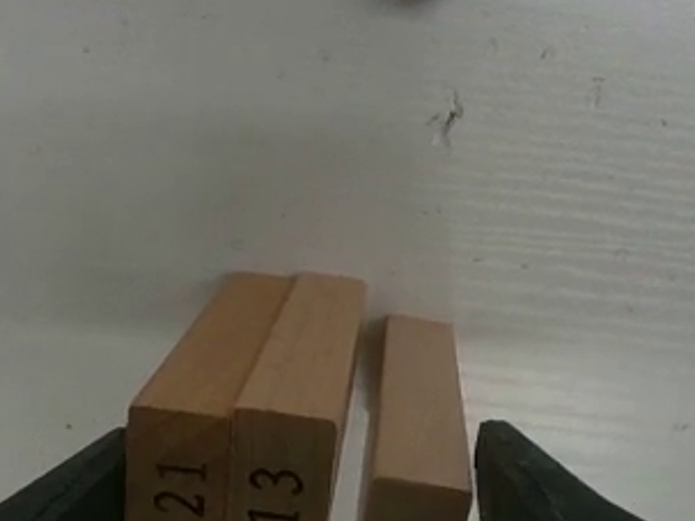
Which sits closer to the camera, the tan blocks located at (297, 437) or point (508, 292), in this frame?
tan blocks located at (297, 437)

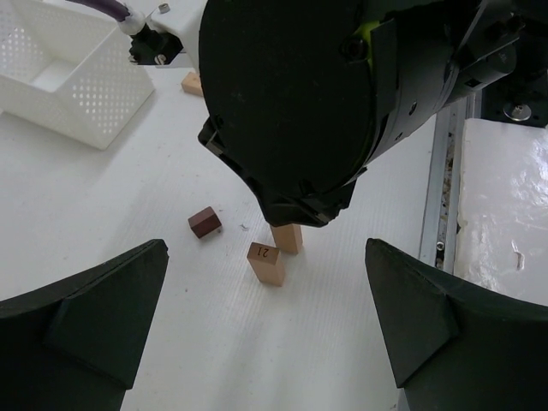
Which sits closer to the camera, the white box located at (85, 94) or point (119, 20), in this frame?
point (119, 20)

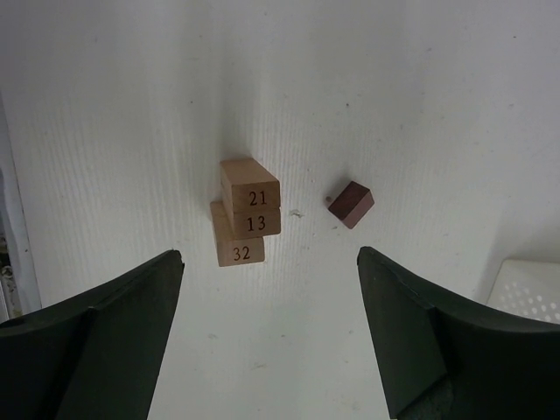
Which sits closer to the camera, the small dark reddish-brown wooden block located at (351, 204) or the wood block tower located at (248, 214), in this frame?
wood block tower

